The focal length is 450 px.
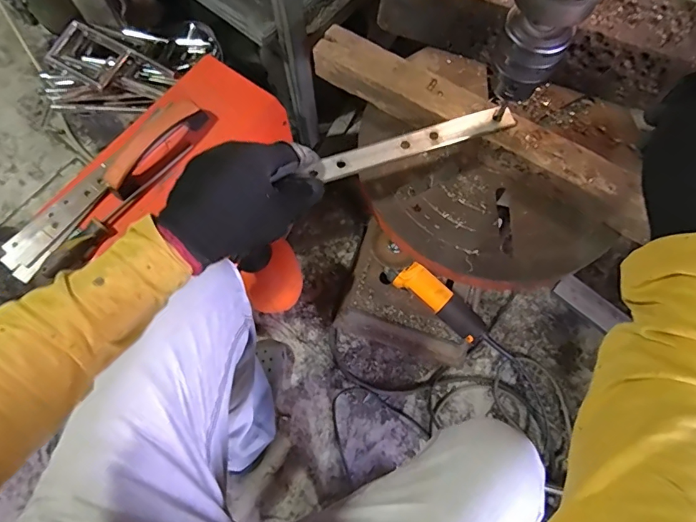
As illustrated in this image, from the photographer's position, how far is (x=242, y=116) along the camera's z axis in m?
0.829

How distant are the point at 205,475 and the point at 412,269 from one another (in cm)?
55.4

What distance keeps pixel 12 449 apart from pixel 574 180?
522 mm

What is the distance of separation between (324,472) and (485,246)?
2.267ft

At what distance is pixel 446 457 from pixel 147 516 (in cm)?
31.9

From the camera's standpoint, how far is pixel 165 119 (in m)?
0.770

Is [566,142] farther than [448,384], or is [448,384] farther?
[448,384]

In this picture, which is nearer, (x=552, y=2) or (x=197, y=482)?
(x=552, y=2)

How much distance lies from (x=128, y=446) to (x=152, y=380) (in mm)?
67

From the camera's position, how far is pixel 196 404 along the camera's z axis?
0.515 metres

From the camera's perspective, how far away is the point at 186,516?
1.472ft

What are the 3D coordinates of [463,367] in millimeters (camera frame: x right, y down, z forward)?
(261, 241, 1025)

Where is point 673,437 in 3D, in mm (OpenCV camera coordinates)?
(177, 96, 247)

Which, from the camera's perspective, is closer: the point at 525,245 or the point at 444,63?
the point at 525,245

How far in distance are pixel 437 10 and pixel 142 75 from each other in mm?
770

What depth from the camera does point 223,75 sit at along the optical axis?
0.792 meters

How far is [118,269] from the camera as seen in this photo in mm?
350

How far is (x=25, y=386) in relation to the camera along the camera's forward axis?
30.9 centimetres

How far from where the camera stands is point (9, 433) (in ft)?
1.011

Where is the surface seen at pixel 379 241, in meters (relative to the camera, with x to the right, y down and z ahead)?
(0.063, -0.037, 0.892)

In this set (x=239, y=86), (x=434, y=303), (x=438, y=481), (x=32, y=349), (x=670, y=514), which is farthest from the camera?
(x=434, y=303)

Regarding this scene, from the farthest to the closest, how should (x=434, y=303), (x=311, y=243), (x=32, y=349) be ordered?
(x=311, y=243) → (x=434, y=303) → (x=32, y=349)

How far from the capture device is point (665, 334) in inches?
11.10
